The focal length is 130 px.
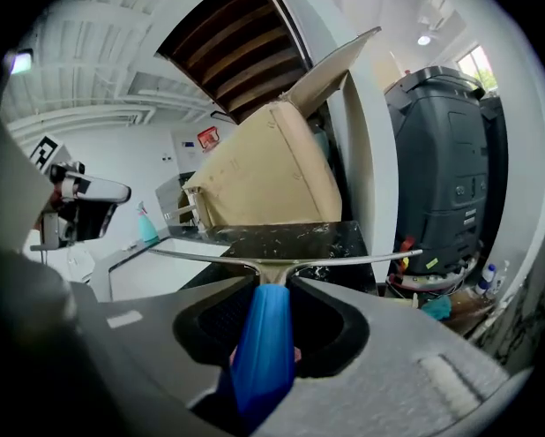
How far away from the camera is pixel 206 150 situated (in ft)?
1.953

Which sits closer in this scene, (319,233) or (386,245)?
(319,233)

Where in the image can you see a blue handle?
[265,351]

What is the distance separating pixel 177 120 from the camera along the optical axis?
6.531 ft

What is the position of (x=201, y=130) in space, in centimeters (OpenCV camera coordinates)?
(-164.0, -201.0, 249.6)

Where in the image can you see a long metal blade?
(273,267)

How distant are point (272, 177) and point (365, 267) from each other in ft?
0.838

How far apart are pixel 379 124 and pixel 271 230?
496 mm

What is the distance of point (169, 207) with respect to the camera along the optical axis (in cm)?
87.7

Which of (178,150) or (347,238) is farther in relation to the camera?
(178,150)

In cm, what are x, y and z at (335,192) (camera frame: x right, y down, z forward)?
(21.5, -8.6, 42.4)

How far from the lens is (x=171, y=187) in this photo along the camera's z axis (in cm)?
77.0

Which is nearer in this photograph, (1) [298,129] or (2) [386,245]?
(1) [298,129]

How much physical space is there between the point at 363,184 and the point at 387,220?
0.740 ft

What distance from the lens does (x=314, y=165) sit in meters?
0.285

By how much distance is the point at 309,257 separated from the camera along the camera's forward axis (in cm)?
21.5

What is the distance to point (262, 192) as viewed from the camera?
1.127 feet

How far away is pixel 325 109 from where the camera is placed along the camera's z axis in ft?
4.991

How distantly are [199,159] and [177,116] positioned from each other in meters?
1.059
